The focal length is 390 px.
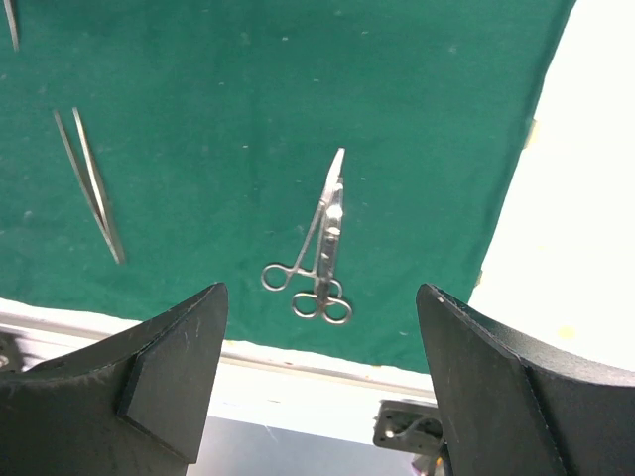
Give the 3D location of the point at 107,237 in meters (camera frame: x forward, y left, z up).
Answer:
(0.335, 0.189, 0.006)

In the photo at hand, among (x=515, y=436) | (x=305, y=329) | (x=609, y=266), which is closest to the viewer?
(x=515, y=436)

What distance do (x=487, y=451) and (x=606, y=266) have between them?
0.279 m

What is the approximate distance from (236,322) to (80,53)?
243 mm

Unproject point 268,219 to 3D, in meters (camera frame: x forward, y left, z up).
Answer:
(0.308, 0.045, 0.019)

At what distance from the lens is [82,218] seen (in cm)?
32.9

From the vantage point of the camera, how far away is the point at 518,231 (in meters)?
0.290

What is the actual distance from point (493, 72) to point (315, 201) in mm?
145

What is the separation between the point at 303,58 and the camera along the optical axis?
24.5 cm

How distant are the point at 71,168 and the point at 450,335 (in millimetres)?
318

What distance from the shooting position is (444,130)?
0.843 feet

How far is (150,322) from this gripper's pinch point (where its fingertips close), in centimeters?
6.6

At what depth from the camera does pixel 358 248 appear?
1.021 feet

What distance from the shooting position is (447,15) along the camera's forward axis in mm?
224

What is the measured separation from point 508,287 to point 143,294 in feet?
1.057

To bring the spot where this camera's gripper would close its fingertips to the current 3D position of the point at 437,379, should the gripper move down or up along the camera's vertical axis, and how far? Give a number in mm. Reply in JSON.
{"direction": "down", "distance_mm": 25}

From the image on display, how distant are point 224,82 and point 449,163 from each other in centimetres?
16.1

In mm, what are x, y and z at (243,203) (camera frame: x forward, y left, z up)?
(303, 64, 31)

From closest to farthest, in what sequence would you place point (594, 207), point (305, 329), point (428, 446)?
1. point (594, 207)
2. point (305, 329)
3. point (428, 446)

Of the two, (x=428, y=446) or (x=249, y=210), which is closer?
(x=249, y=210)

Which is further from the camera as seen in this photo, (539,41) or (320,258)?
(320,258)

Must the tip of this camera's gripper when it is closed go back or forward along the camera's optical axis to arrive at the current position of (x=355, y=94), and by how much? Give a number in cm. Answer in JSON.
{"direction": "forward", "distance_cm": 10.3}

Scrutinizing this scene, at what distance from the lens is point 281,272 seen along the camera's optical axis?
0.333 meters

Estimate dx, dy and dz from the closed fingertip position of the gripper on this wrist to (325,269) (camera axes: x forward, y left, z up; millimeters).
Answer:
(174, -2, -3)

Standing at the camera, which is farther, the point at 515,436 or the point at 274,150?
the point at 274,150

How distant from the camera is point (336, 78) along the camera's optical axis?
249mm

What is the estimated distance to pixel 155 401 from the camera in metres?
0.085
